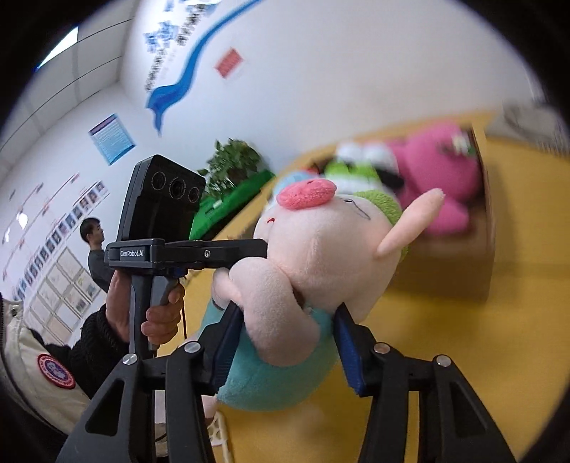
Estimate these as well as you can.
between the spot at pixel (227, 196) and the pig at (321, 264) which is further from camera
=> spot at pixel (227, 196)
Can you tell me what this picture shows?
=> A hand-held gripper is holding a soft toy over a yellowish table, with a box of other plush toys behind it in a bright room.
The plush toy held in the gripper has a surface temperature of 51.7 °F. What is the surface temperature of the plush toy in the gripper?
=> 51.7 °F
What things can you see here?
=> Plush toys, a box, a gripper, a table, a plant, people, wall pictures
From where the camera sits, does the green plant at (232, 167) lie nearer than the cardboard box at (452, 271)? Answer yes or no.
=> no
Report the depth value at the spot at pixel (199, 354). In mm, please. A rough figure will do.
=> 78
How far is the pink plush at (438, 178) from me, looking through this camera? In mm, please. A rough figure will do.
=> 252
